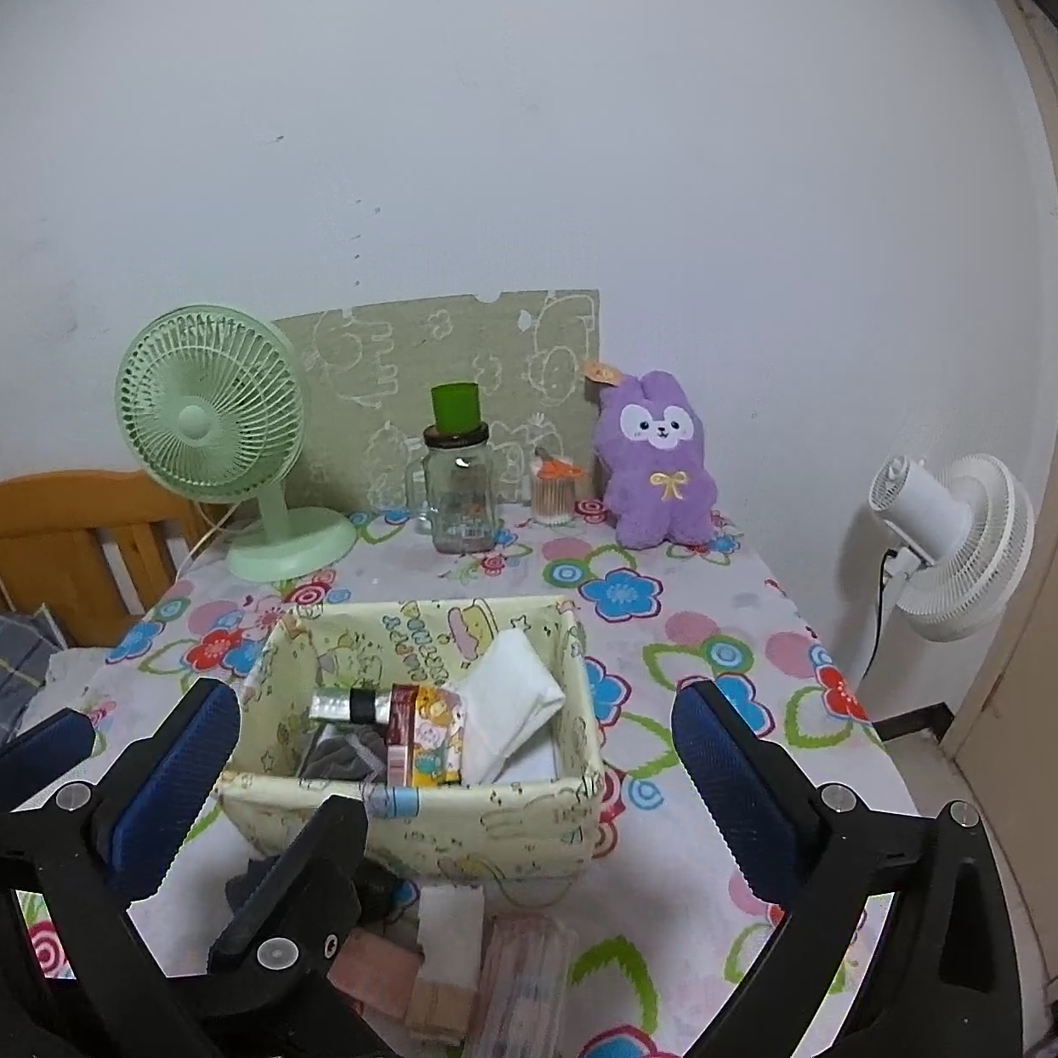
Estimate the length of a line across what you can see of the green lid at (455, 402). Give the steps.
Physical span: about 5.4 cm
Endpoints: (454, 383), (459, 434)
Apparent span = sqrt((459 - 454)^2 + (434 - 383)^2) = 51 px
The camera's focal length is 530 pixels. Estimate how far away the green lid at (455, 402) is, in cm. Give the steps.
Depth = focal length * physical span / apparent span = 530 * 5.4 / 51 = 56.1 cm
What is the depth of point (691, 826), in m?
0.26
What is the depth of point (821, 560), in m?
0.72
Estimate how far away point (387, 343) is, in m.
0.64
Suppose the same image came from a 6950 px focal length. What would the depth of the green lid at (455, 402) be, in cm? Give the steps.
Depth = focal length * physical span / apparent span = 6950 * 5.4 / 51 = 735.9 cm
